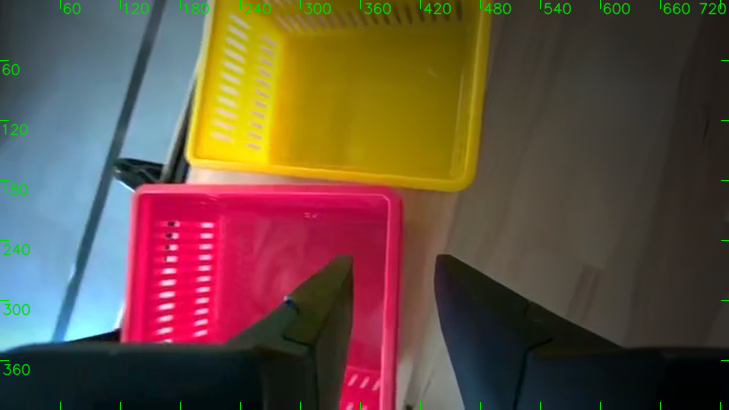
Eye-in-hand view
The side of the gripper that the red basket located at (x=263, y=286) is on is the left.
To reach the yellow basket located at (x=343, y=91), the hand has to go left.
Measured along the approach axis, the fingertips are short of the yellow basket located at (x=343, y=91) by 17.3 centimeters.
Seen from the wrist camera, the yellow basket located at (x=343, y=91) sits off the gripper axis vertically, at 4.4 centimeters up.
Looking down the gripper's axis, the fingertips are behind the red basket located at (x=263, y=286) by 13.6 centimeters.
